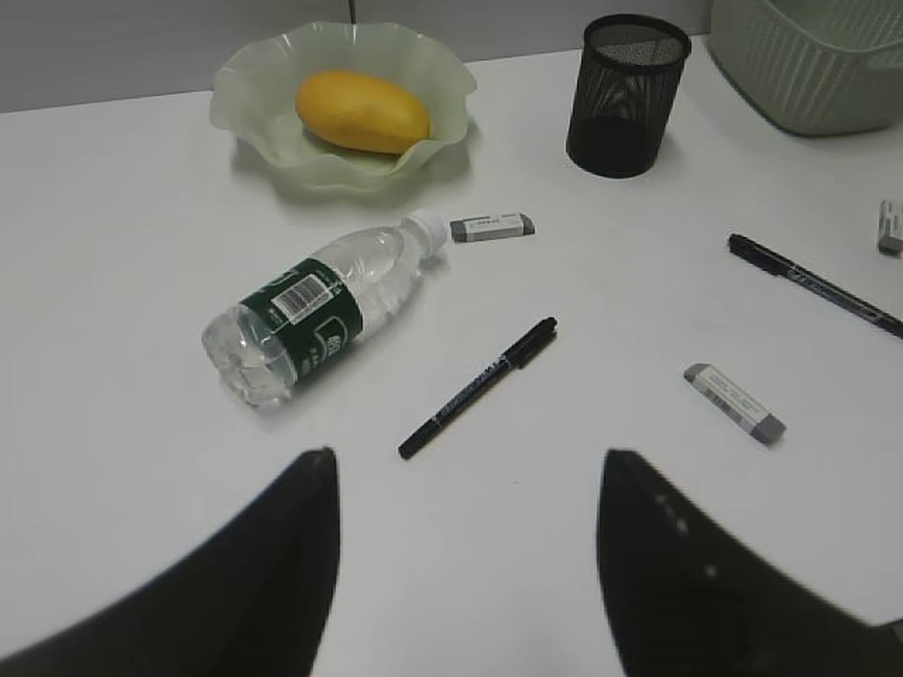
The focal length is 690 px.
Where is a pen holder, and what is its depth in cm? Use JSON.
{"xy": [628, 93], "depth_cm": 51.1}
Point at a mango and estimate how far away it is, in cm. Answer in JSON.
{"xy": [361, 109], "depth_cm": 54.3}
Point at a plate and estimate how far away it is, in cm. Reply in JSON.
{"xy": [253, 100], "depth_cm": 57.6}
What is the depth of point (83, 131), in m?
0.595
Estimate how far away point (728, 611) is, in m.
0.072
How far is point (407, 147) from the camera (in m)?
0.557
